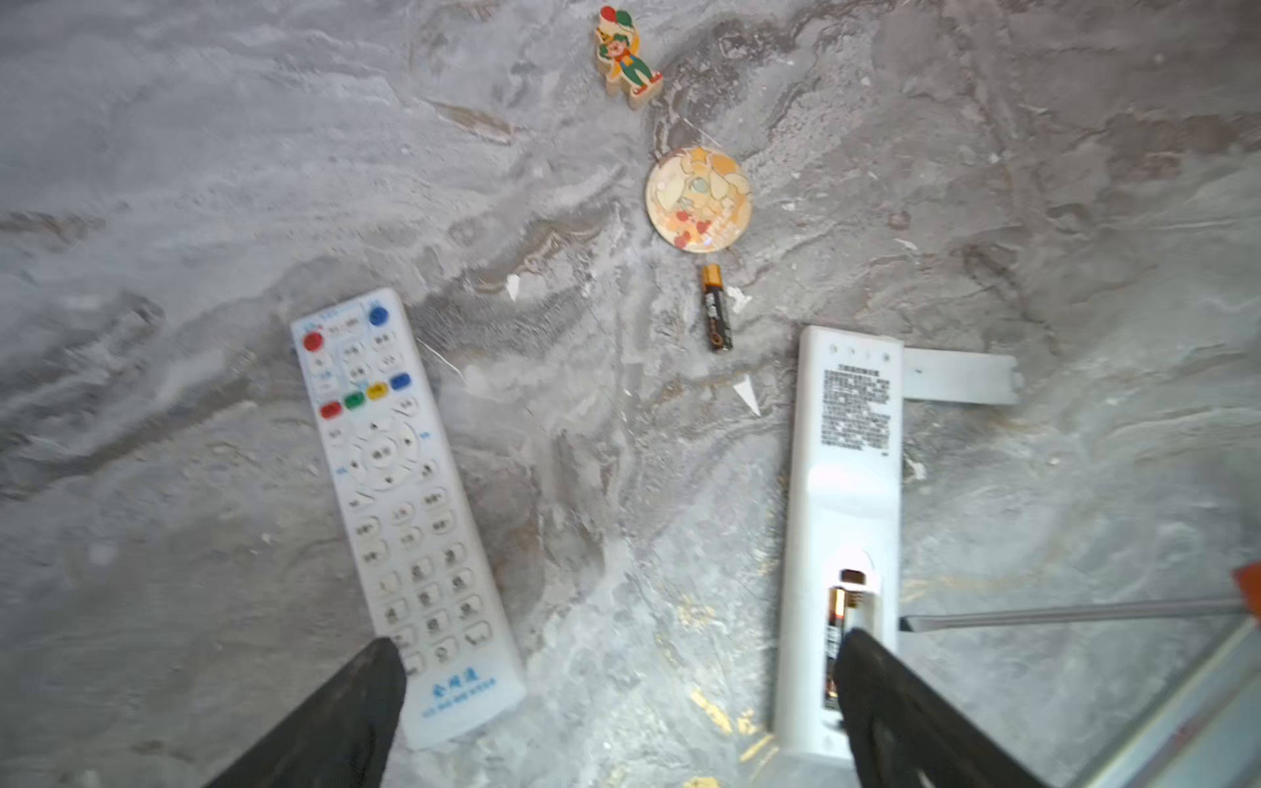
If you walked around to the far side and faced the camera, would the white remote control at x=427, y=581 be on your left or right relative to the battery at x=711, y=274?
right

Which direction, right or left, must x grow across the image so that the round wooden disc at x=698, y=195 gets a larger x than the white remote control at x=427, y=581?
right

